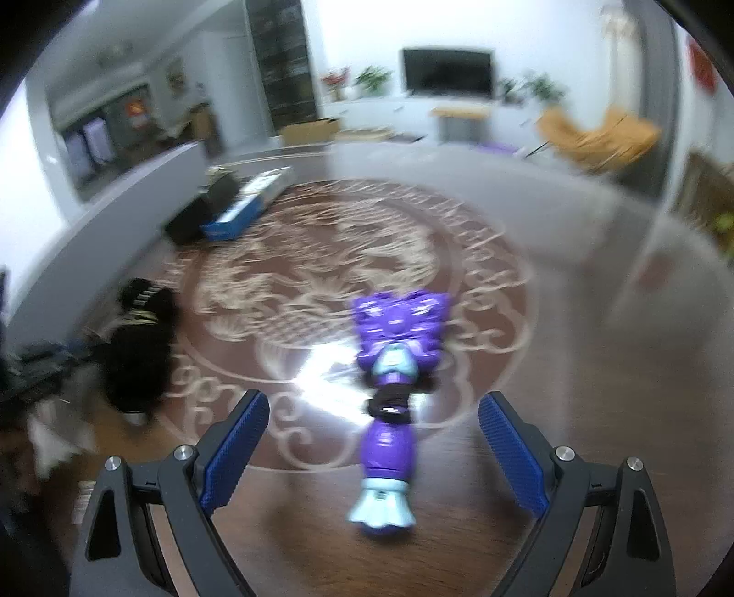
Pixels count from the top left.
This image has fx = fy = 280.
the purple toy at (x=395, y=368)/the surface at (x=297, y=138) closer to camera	The purple toy at (x=395, y=368)
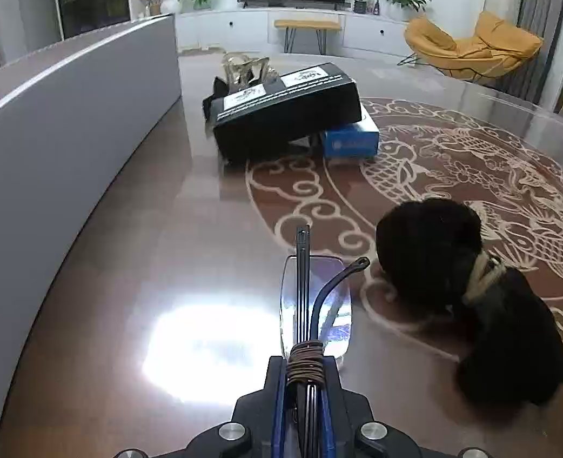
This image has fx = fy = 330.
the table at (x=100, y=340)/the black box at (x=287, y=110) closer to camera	The table
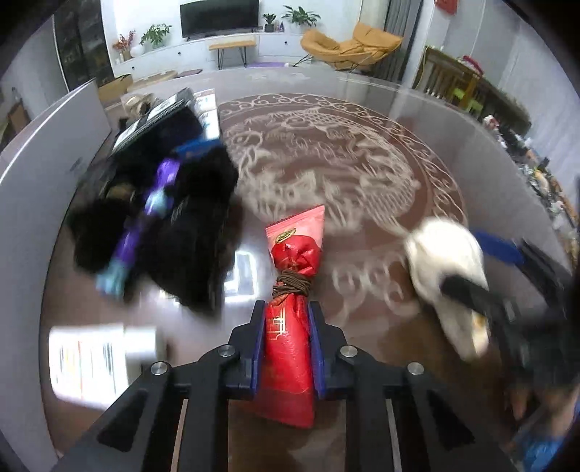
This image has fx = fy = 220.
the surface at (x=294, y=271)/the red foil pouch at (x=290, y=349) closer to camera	The red foil pouch at (x=290, y=349)
